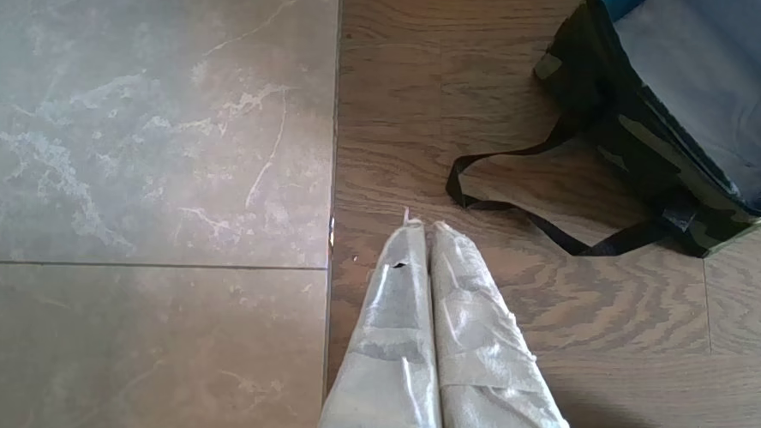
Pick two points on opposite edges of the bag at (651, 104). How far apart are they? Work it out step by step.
Actual span ~ 26.8 cm
Edges: (577, 10), (751, 231)
Span in the image = sqrt((751 - 577)**2 + (231 - 10)**2) = 281 px
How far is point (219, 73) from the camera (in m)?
0.719
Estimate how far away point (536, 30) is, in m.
0.712
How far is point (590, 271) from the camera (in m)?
0.650
